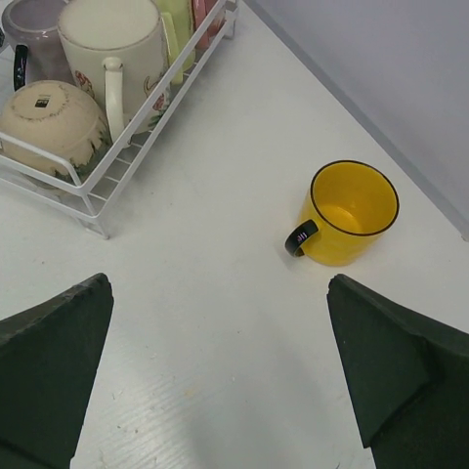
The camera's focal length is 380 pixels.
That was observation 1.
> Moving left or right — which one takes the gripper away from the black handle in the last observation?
left
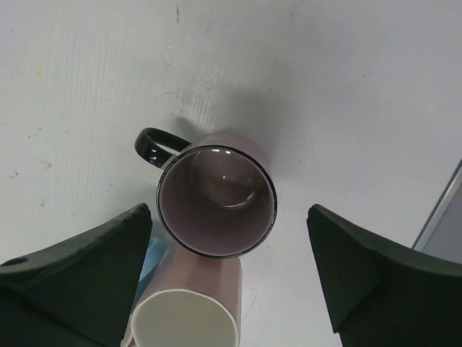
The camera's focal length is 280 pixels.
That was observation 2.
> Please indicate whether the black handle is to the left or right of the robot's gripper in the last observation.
left
